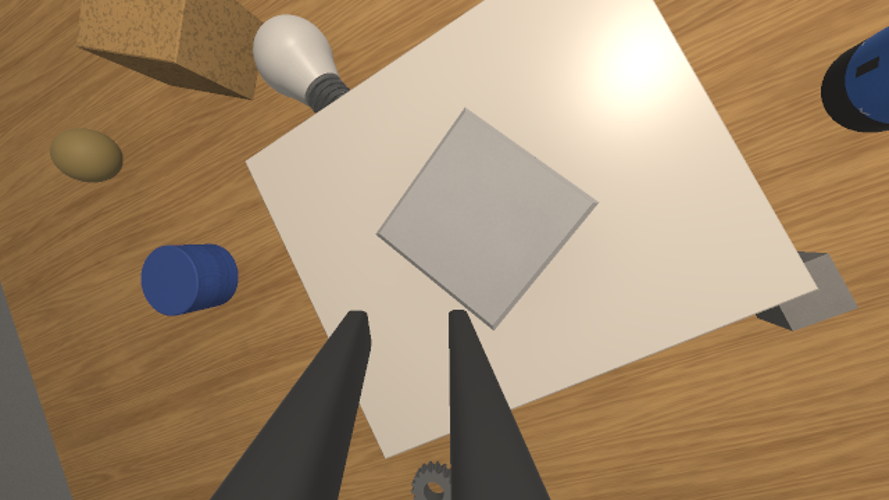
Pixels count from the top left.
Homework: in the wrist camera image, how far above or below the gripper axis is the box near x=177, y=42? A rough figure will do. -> 6 centimetres up
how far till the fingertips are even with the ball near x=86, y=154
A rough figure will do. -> about 18 centimetres
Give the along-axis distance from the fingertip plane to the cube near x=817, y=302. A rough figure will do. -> about 6 centimetres
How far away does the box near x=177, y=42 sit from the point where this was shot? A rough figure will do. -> about 20 centimetres
